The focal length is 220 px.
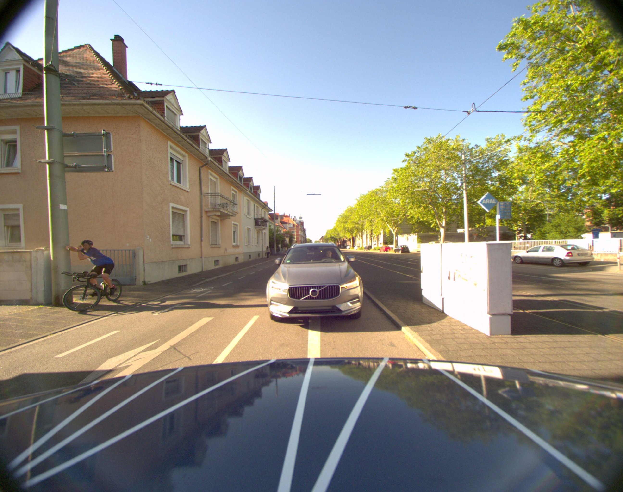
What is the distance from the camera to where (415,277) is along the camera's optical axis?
988 cm

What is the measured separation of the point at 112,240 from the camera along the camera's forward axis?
924 cm

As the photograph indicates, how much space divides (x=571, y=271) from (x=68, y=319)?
21.5 metres

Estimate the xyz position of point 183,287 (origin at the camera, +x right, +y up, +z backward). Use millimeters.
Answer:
(-5659, -1713, -9554)

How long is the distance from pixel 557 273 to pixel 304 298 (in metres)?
14.0

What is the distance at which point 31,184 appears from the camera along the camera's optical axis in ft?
30.1

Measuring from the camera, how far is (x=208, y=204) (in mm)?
15085

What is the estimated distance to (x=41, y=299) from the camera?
581cm

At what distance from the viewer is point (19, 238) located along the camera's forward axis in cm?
931

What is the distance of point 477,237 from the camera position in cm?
4349

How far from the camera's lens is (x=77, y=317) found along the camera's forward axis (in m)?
5.50

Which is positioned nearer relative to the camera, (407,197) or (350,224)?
(407,197)

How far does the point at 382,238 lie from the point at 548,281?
204ft

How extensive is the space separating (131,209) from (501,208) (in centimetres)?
3162

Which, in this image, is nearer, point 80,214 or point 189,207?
point 80,214

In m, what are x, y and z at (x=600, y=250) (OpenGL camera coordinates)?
(19.67, -0.16, -14.97)

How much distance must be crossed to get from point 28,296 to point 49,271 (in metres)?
0.87

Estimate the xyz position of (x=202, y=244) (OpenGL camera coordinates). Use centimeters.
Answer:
(-704, 27, -1398)

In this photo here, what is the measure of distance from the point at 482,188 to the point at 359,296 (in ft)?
106

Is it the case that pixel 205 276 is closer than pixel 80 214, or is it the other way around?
pixel 80 214

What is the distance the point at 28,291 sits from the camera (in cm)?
576

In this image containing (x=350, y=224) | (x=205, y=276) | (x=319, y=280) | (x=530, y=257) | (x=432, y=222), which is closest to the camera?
(x=319, y=280)

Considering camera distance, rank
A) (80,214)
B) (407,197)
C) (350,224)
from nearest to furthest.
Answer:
(80,214), (407,197), (350,224)
